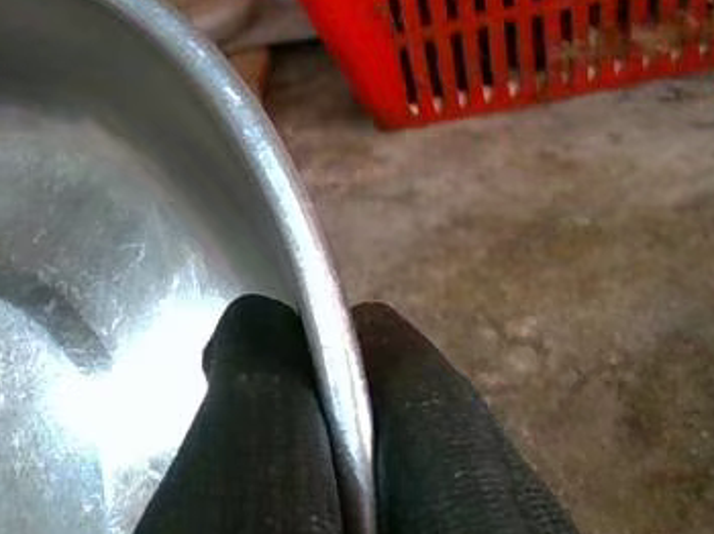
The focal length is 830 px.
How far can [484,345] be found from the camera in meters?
0.222

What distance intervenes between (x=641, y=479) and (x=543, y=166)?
133 millimetres

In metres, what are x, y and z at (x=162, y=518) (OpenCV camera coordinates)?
(-0.015, 0.019, 0.062)

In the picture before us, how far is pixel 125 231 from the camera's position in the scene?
127mm

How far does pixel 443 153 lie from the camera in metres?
0.309

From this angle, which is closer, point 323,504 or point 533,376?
point 323,504

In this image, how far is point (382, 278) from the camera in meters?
0.256

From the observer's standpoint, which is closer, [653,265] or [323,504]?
[323,504]

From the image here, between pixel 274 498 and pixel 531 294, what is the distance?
18.3cm

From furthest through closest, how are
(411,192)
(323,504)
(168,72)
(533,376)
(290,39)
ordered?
(290,39), (411,192), (533,376), (168,72), (323,504)

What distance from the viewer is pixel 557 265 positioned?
0.799 ft

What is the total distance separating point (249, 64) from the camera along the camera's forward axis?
0.414 meters

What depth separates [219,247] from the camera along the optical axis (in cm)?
11.7

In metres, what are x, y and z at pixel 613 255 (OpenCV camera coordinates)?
(0.070, -0.003, 0.242)

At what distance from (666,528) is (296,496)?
12.9cm

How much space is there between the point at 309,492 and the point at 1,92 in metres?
0.106

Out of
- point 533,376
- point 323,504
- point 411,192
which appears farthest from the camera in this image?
point 411,192

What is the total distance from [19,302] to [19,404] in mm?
18

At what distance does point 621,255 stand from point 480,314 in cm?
4.3

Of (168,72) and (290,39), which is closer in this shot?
(168,72)

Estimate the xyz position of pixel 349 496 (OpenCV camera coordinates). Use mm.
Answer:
(-1, 19, 70)

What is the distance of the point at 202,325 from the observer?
11.6 cm

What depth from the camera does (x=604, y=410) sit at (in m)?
0.197
